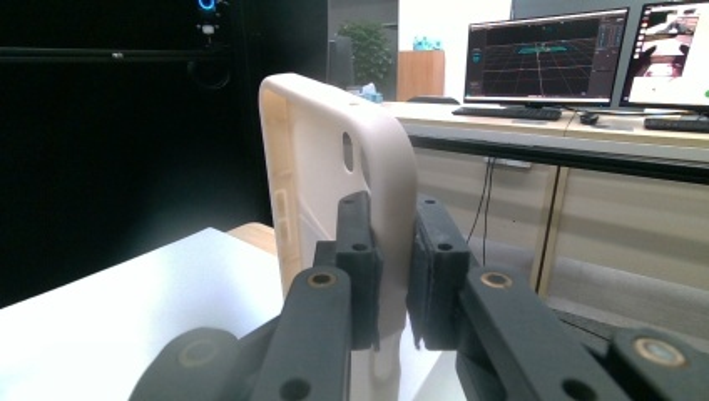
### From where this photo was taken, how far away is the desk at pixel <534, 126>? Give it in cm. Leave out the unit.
133.5

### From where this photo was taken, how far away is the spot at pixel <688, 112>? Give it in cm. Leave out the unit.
132.7

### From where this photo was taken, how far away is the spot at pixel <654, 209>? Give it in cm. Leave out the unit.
118.0

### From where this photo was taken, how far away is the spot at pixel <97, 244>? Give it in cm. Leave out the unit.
131.7

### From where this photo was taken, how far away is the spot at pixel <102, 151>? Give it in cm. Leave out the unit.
126.9

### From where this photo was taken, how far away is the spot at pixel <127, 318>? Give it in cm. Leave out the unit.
47.5

